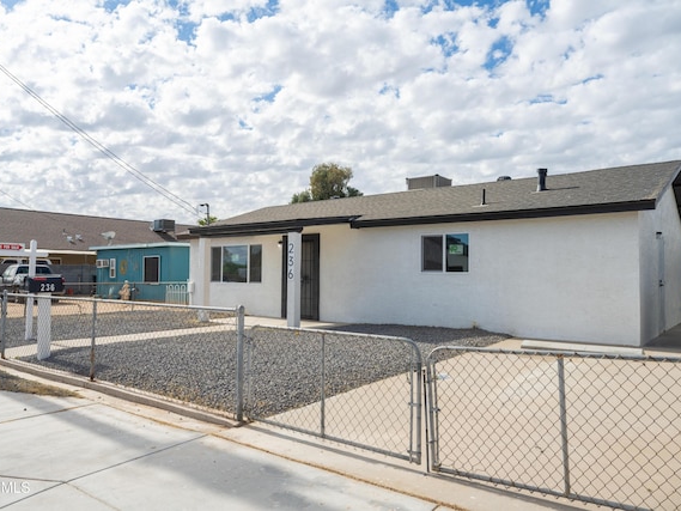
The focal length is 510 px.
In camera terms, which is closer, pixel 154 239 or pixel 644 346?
pixel 644 346

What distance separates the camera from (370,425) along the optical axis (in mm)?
5276

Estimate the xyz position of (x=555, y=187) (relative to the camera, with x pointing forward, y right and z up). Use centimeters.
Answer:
(1339, 561, 178)

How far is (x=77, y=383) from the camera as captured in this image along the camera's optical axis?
7.15m

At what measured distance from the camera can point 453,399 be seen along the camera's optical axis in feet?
20.7

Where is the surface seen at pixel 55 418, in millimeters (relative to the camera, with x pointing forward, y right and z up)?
(5494, -3128, -1788)

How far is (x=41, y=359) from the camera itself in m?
8.64

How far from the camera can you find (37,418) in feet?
18.0

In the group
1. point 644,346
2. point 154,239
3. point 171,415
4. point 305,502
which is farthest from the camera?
point 154,239

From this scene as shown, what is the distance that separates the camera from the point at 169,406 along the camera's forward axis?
19.3ft

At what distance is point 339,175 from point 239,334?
122 feet

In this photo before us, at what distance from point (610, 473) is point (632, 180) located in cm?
989

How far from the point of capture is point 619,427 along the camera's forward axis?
528 cm

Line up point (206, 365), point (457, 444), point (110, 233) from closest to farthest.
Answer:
point (457, 444) < point (206, 365) < point (110, 233)

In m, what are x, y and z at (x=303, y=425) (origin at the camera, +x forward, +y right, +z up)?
(5.29, -0.39, -1.77)

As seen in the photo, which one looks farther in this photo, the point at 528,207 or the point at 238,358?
the point at 528,207

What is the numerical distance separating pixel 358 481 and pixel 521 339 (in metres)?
8.68

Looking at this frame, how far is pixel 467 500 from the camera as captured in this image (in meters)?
3.62

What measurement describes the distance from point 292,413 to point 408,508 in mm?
2385

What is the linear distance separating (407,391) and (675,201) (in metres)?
13.1

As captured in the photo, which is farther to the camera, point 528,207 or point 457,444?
point 528,207

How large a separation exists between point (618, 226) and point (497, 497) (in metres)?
8.72

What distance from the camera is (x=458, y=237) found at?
12860 millimetres
